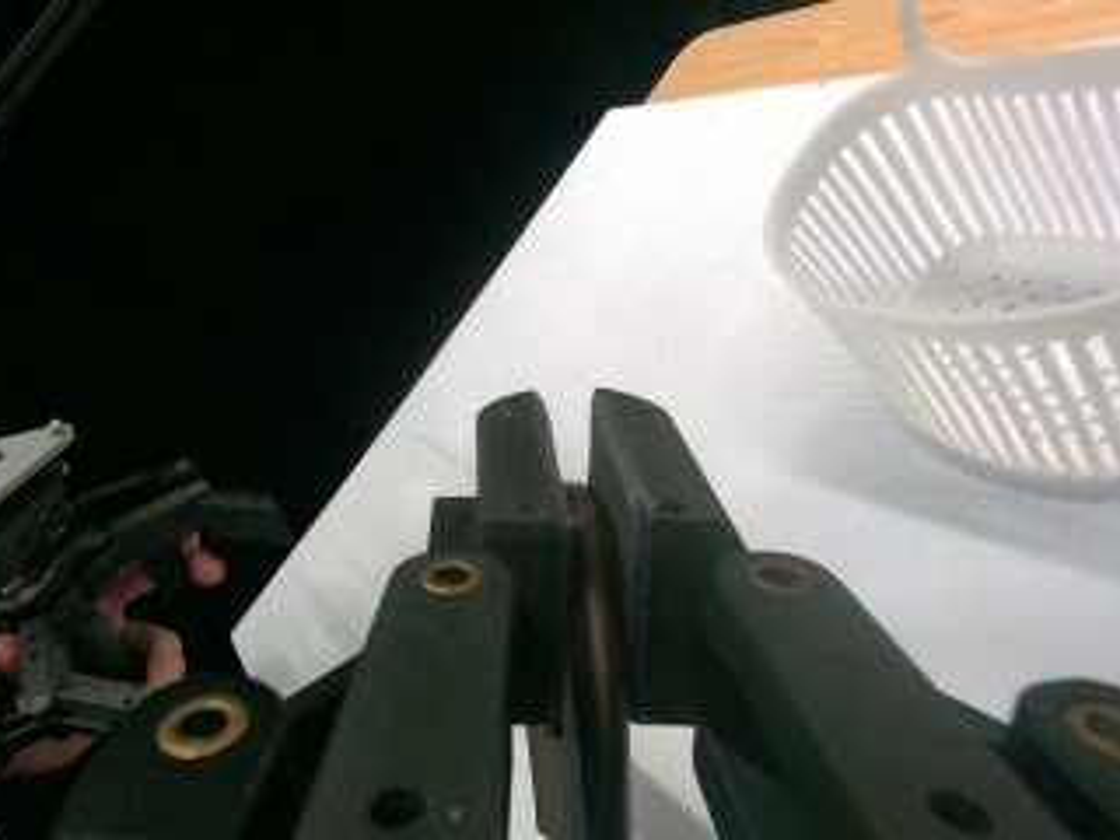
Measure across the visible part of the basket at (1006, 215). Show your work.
Physical span ≈ 12.6 cm
Edge pixels: (1002, 61), (1002, 474)
Span in the image = 474 − 61 = 413 px
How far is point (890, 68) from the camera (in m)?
0.432
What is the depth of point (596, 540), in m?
0.091
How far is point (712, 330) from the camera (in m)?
0.387
